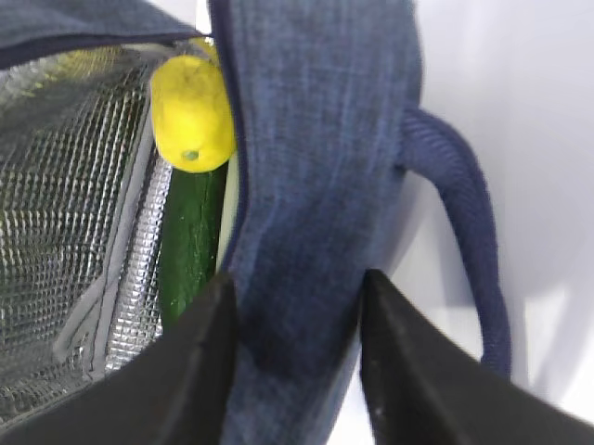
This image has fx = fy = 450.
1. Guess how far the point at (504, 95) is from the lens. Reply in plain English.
The estimated depth of the point at (504, 95) from the camera is 16.0 centimeters.
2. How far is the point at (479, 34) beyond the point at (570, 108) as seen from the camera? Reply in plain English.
Behind the point at (570, 108), at a greater camera distance, sits the point at (479, 34), by 3.3 centimeters.
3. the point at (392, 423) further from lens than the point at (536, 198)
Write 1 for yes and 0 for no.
0
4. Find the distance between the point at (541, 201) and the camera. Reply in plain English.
The camera is separated from the point at (541, 201) by 14.7 centimeters.
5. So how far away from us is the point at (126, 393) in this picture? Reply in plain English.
In this image, the depth of the point at (126, 393) is roughly 6.8 centimeters.
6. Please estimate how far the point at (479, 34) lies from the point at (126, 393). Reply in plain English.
From the point at (479, 34) to the point at (126, 393) it is 16.7 centimeters.
